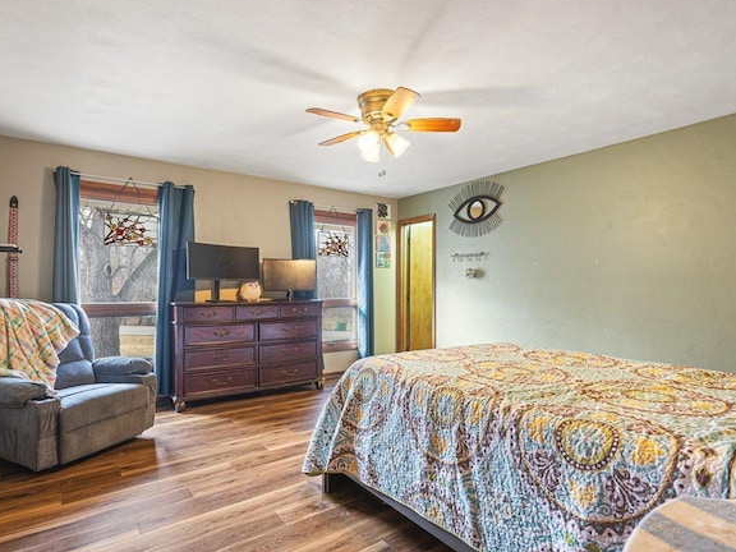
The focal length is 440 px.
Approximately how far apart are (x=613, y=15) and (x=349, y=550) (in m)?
2.71

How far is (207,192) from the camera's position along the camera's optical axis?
15.3 ft

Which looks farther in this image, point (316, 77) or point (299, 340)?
point (299, 340)

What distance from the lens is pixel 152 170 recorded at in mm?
4337

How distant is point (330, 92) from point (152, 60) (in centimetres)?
102

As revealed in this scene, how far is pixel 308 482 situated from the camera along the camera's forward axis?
2.60 meters

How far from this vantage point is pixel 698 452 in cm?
124

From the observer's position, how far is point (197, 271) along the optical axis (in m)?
4.33

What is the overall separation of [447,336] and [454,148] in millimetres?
2448

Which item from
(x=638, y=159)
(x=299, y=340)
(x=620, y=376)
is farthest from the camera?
(x=299, y=340)

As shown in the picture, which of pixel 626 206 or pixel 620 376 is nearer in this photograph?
pixel 620 376

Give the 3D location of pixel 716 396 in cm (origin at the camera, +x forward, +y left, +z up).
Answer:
(180, -141, -49)

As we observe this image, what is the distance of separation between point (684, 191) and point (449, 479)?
122 inches

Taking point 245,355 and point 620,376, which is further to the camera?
point 245,355

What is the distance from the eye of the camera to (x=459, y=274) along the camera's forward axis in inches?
212

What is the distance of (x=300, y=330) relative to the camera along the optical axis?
15.8 feet

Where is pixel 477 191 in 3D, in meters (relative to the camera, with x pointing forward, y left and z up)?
(5.13, -1.26, 0.98)

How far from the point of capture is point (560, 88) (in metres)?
2.81

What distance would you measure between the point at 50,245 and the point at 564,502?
14.1 feet

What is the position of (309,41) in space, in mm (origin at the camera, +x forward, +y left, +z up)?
(2231, 294, 1178)

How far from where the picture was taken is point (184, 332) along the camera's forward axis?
4083mm

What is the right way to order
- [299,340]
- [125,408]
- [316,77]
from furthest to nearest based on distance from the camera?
[299,340]
[125,408]
[316,77]

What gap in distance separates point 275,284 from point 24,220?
2320 mm
